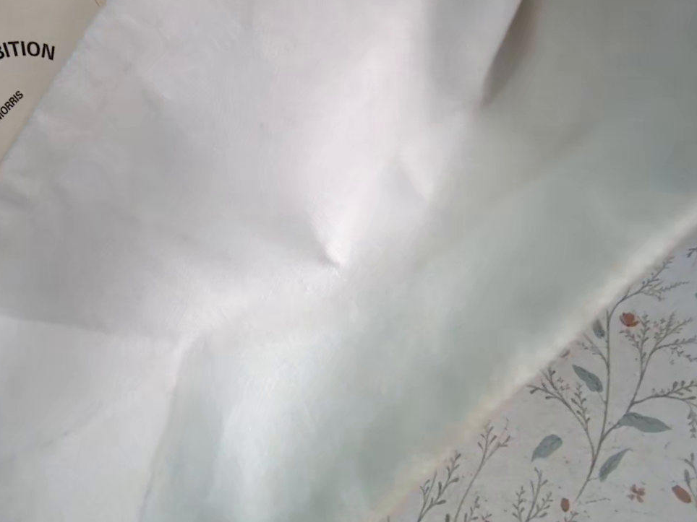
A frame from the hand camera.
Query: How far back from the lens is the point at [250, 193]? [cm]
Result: It's 15 cm away.
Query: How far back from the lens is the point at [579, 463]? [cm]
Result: It's 37 cm away.
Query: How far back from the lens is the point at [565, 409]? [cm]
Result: It's 39 cm away.
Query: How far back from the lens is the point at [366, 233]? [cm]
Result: It's 16 cm away.
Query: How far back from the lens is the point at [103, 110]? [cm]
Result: It's 12 cm away.
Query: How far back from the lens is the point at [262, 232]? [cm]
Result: It's 15 cm away.
